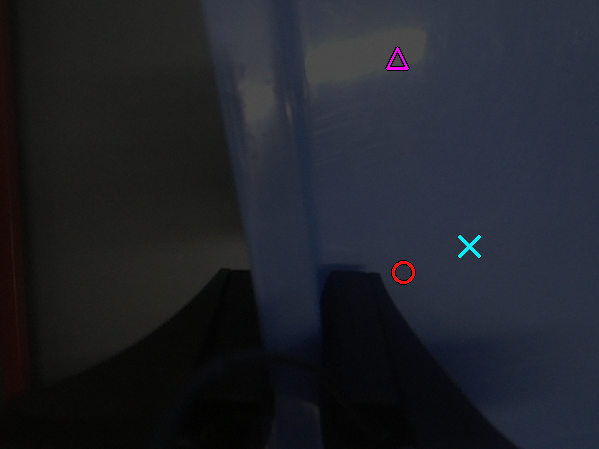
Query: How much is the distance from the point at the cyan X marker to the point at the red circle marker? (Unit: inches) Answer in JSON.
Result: {"value_in": 0.8}
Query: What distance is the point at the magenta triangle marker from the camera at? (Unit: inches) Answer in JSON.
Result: {"value_in": 4.7}
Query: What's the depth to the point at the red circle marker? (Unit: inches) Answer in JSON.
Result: {"value_in": 5.4}
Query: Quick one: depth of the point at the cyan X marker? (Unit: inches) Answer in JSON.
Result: {"value_in": 5.4}
